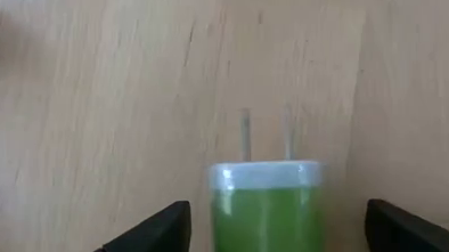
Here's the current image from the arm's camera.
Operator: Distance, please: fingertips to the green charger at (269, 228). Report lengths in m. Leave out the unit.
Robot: 0.016
